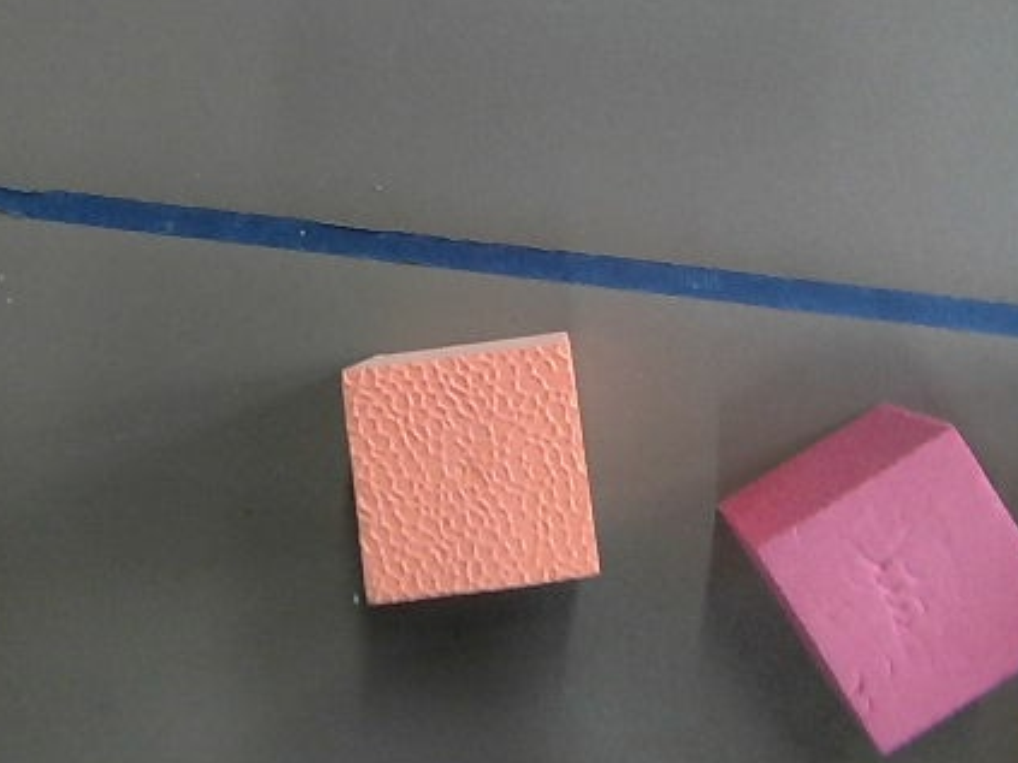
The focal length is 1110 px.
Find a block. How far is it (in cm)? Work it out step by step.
Pixel: (918, 593)
Opposite edges: (820, 442), (980, 694)
Span in the image = √((980 - 820)² + (694 - 442)²) = 299 px
Physical span ≈ 7.8 cm
Depth = focal length × physical span / span in the image = 1110 × 7.8 / 299 = 29.0 cm
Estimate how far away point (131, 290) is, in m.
0.346
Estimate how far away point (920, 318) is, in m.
0.339
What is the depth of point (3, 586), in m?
0.345
